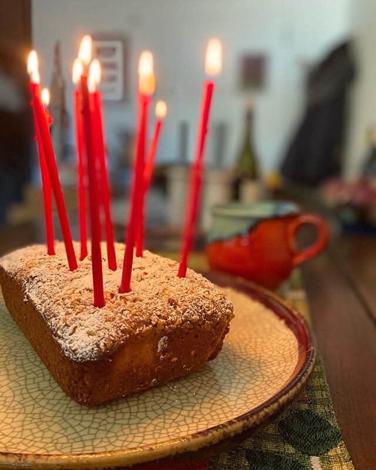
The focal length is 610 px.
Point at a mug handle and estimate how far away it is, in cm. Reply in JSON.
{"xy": [315, 245], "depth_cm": 71.8}
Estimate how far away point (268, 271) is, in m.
0.685
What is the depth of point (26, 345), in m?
0.527
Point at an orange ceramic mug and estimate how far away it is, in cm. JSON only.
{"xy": [261, 240], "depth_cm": 68.0}
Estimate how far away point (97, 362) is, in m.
0.456
